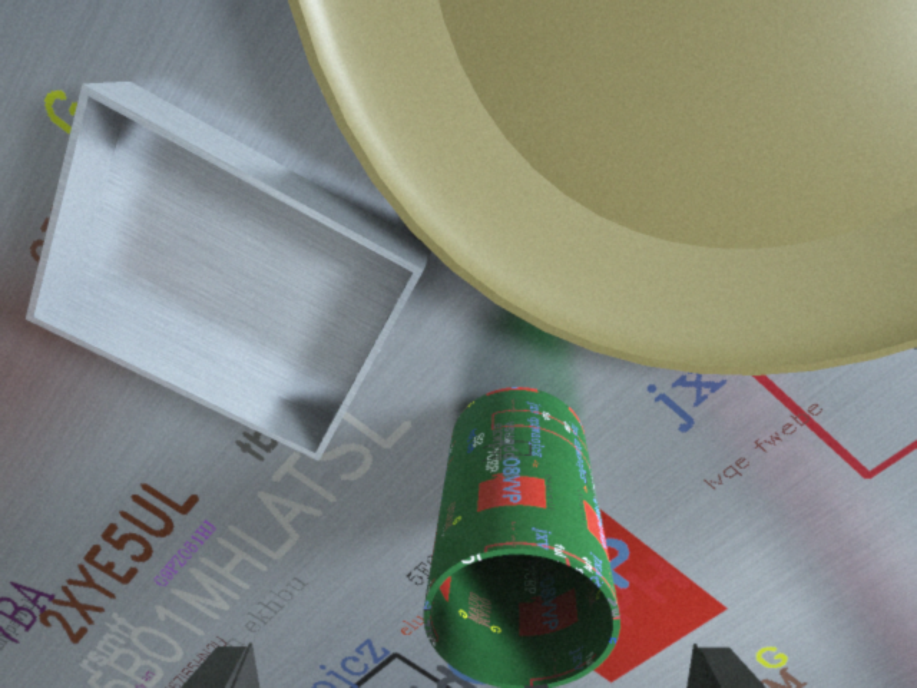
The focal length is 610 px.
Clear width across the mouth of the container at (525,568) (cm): 4.1
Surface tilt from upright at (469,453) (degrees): 0
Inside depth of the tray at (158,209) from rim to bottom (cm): 1.8
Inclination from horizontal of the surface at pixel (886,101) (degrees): 0
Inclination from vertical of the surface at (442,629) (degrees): 0
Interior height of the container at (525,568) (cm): 6.6
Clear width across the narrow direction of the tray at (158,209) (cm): 6.6
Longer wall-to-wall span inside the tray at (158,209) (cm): 8.8
